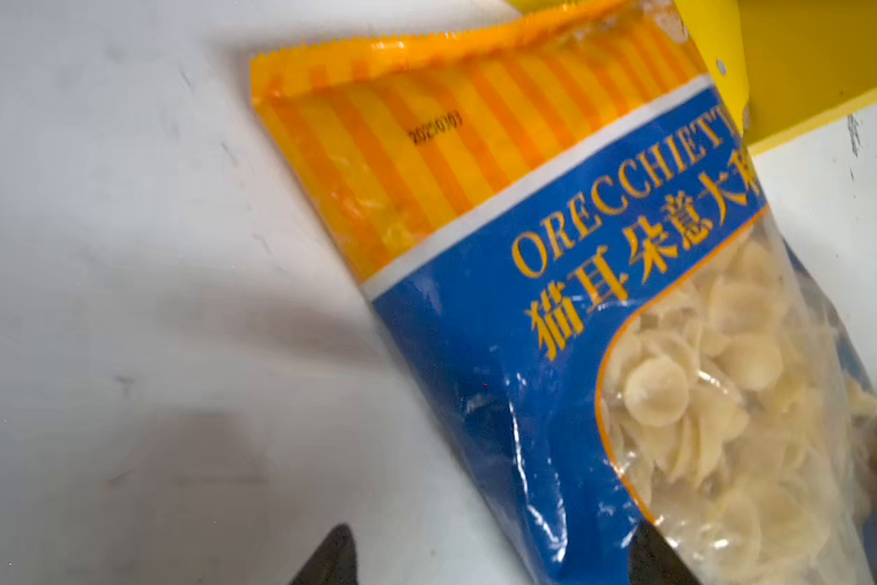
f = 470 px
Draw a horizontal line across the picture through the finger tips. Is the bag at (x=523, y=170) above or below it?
The bag at (x=523, y=170) appears above the finger tips in the picture.
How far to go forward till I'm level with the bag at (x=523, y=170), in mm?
69 millimeters in the pointing direction.
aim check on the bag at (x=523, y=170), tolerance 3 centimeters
No.
